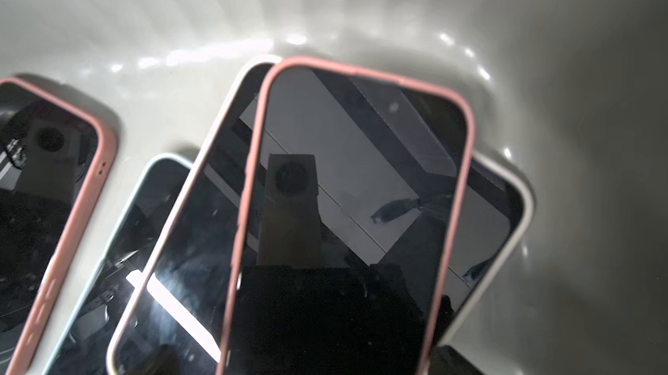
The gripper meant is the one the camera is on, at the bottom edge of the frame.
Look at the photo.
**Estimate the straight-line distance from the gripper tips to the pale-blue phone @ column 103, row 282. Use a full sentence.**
Distance from the claw tips to the pale-blue phone @ column 103, row 282 is estimated at 10.9cm.

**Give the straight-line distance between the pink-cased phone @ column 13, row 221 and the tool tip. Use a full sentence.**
The straight-line distance between the gripper tips and the pink-cased phone @ column 13, row 221 is 16.7cm.

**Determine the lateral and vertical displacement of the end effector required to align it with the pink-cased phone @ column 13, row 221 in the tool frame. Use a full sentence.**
In gripper coordinates, pointing the fingers straight at the pink-cased phone @ column 13, row 221 calls for a shift of 15.6cm to the left and 2.1cm up.

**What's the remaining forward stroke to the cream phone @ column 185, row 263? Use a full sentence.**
The cream phone @ column 185, row 263 lies ahead of the gripper tips, along the gripper axis, by 3.2cm.

